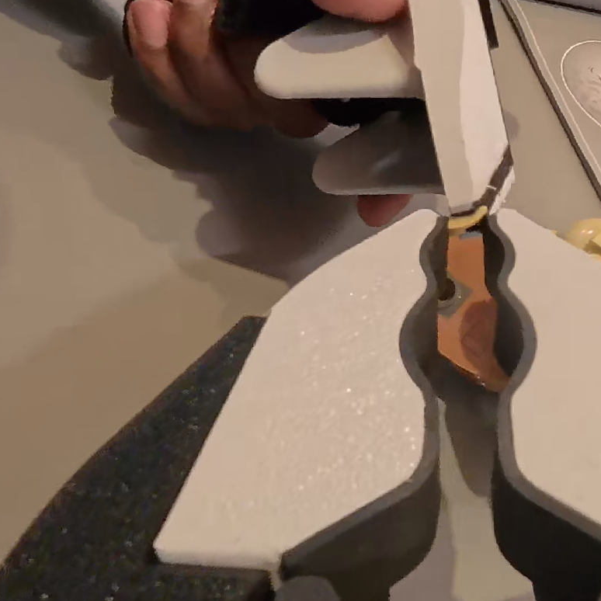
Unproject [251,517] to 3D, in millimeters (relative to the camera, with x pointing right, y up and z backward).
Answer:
(-4, -23, -72)

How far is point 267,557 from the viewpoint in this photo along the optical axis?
0.068m

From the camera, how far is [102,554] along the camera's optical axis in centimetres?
7.2

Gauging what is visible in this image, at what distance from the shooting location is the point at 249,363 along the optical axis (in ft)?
0.301

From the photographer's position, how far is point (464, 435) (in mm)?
197

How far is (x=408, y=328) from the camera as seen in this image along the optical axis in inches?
3.67

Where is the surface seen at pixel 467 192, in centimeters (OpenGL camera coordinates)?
(3.7, 2.3, -13.2)

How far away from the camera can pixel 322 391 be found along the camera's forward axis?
0.278 ft

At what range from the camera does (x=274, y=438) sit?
3.16 inches

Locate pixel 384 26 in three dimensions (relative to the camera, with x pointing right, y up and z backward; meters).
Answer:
(0.022, 0.069, -0.154)

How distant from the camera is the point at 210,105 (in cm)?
21.9

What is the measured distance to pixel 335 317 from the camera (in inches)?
3.82
